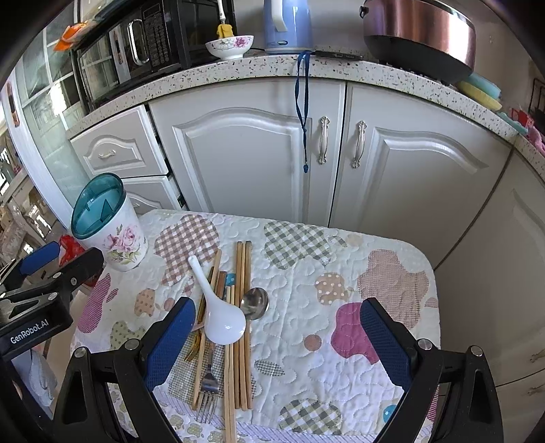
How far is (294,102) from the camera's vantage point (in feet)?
1.073

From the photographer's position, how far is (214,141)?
42.8cm

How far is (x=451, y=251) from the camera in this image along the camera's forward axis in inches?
20.34

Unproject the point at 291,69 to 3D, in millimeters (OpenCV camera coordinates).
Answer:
(27, -286, 261)

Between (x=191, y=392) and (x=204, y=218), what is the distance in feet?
0.956

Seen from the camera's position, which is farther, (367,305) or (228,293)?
(228,293)

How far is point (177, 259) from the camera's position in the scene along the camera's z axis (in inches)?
12.57

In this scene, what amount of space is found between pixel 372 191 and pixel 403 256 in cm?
21.1

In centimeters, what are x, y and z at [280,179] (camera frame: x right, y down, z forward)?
(1.3, -14.8, 48.3)

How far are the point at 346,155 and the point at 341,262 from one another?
238mm

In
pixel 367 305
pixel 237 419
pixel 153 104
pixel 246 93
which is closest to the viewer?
pixel 367 305

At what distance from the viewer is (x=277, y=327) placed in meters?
0.248

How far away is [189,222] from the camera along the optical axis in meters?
0.366

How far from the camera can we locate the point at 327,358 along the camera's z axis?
0.218 m

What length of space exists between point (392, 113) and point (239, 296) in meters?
0.409

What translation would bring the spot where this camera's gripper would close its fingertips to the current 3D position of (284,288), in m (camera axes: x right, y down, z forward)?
(0.012, 0.027, 0.152)

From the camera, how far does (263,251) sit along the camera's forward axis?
32.0 cm

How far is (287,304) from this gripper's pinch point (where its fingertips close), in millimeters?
145

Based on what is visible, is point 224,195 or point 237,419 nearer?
point 237,419

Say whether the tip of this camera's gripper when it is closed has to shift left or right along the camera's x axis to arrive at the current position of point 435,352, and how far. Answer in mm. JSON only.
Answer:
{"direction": "right", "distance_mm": 61}

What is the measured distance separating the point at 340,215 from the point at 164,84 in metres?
0.531

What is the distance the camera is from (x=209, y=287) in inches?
10.84

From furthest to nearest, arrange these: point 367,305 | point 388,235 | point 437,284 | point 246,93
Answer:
1. point 437,284
2. point 388,235
3. point 246,93
4. point 367,305

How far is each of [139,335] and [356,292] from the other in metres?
0.317

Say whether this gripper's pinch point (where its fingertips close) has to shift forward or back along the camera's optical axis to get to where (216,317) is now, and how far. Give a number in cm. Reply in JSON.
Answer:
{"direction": "forward", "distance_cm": 11.1}

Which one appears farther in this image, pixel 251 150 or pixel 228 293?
pixel 251 150

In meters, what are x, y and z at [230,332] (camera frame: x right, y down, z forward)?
(-0.053, 0.106, 0.229)
